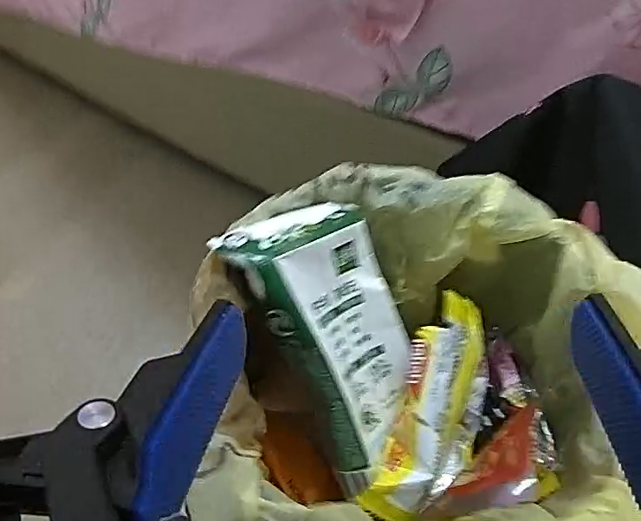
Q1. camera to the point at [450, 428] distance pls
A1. approx. 24.5 cm

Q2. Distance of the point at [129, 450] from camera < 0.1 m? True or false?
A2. true

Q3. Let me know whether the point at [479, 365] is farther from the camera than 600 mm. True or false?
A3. false

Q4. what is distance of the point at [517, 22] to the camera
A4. approx. 49.3 cm

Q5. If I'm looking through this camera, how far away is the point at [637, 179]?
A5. approx. 29.9 cm

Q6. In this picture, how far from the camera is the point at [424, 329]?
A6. approx. 26.4 cm

